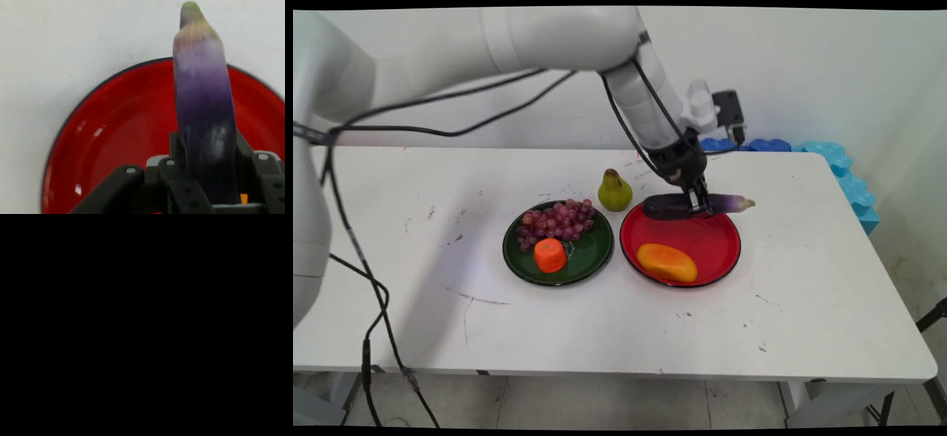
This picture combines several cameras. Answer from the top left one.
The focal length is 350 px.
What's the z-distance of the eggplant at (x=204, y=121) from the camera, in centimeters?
The camera is 15.3 cm from the eggplant at (x=204, y=121).
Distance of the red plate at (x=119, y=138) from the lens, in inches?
Depth: 13.1 in.
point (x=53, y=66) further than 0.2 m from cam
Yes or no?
yes
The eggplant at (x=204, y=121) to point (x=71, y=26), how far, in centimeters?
Around 24.8 cm, point to point.
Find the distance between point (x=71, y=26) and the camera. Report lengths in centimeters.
I'd say 36.3 cm.
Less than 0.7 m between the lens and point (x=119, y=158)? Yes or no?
yes
